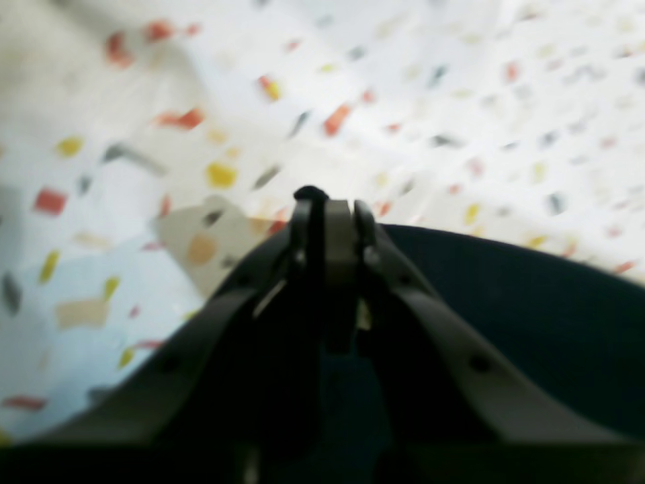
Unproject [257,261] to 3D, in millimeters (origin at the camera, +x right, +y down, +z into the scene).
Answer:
(-17, 5, 95)

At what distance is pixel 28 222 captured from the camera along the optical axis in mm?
143

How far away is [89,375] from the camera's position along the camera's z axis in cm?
15.4

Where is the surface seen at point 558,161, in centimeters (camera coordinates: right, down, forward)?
(14.0, -4.8, 21.4)

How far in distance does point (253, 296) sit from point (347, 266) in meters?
0.028

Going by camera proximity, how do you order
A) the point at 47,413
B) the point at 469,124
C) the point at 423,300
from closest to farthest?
1. the point at 423,300
2. the point at 47,413
3. the point at 469,124

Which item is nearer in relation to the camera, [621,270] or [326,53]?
[326,53]

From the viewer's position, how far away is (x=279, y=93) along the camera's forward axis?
168 mm

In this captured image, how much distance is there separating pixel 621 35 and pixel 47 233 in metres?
0.321

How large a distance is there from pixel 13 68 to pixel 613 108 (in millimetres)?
305

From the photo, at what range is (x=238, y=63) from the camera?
0.530ft

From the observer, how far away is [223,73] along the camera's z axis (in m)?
0.160

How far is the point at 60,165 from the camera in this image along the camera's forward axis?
0.145m

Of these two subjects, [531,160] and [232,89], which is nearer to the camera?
[232,89]

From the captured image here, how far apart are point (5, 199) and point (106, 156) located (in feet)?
0.130

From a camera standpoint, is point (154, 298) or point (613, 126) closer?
point (154, 298)

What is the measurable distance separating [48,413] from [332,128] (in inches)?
6.87

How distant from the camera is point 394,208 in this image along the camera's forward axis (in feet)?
0.623

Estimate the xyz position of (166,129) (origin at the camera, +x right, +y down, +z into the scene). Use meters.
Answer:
(-0.066, -0.048, 0.156)

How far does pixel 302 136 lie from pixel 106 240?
96mm

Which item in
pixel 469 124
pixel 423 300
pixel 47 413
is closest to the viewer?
pixel 423 300

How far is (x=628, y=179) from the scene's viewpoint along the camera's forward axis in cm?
22.7

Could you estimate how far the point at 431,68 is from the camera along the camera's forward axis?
0.188 metres
